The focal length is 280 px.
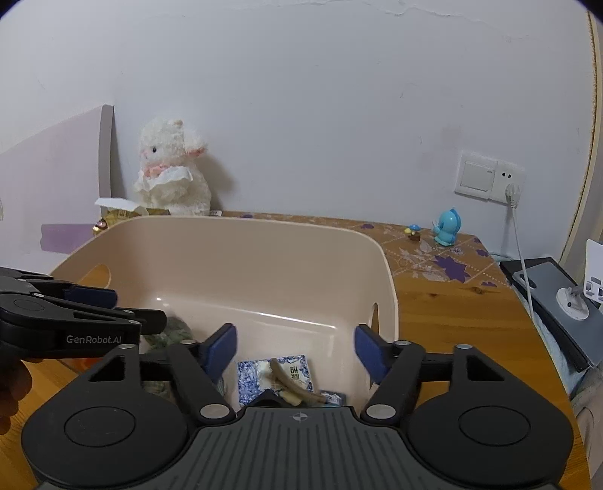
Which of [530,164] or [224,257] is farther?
[530,164]

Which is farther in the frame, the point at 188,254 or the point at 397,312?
the point at 188,254

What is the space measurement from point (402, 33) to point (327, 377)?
1.842 ft

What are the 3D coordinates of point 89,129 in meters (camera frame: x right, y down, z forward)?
(-0.508, -0.327, 0.479)

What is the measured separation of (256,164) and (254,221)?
0.32 m

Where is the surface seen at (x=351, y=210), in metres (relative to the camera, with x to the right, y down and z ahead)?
(0.107, -0.112, 0.568)

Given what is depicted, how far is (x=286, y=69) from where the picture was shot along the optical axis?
433 mm

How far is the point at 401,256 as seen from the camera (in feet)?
1.49

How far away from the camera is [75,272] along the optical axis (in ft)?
0.73

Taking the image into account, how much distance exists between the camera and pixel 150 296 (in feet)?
1.09

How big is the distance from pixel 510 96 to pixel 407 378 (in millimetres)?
614

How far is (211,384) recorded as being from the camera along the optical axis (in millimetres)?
69

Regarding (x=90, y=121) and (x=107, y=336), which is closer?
(x=107, y=336)

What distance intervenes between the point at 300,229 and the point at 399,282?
0.653 ft

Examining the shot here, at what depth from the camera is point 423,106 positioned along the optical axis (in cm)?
43.0

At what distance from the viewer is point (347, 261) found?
26.7 centimetres

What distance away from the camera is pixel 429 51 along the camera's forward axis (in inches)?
14.40
